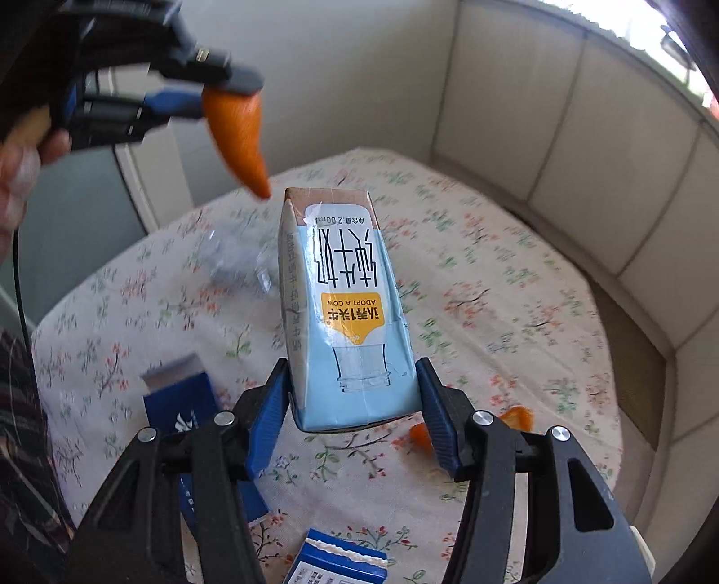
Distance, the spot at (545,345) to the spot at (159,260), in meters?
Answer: 0.437
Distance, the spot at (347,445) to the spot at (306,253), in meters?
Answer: 0.138
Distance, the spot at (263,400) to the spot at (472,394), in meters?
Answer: 0.179
